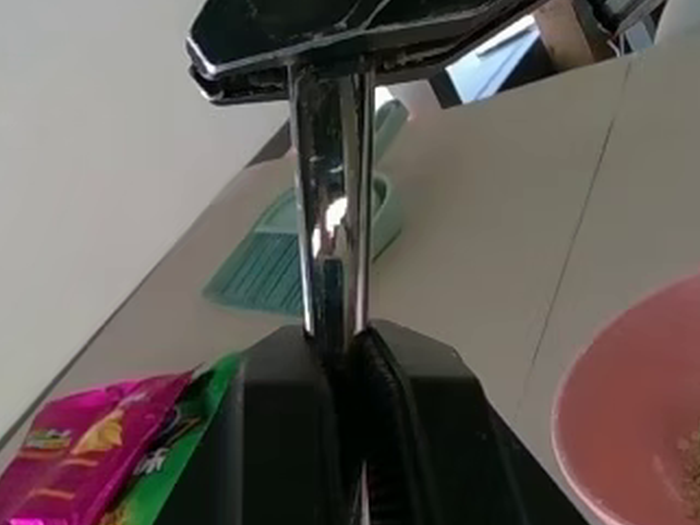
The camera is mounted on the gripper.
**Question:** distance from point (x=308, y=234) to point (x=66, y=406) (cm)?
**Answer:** Approx. 50.1 cm

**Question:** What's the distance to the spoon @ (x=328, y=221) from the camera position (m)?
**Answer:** Approx. 0.089 m

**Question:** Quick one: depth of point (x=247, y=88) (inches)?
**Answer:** Approx. 3.5 in

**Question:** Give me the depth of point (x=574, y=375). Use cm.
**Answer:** Approx. 31.7 cm

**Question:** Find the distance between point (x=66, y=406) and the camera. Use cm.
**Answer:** Approx. 54.7 cm

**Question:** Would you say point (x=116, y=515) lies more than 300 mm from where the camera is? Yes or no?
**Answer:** Yes

